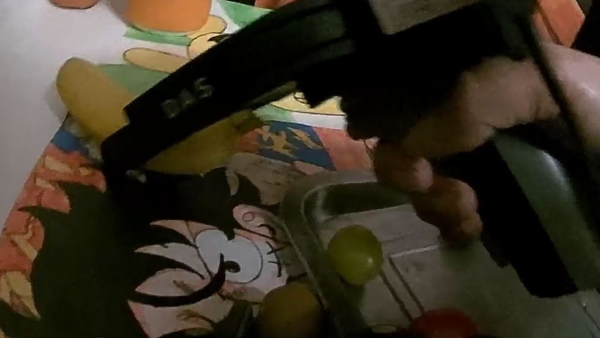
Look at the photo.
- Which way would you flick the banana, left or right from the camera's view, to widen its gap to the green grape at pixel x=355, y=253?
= left
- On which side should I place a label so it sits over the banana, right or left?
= left
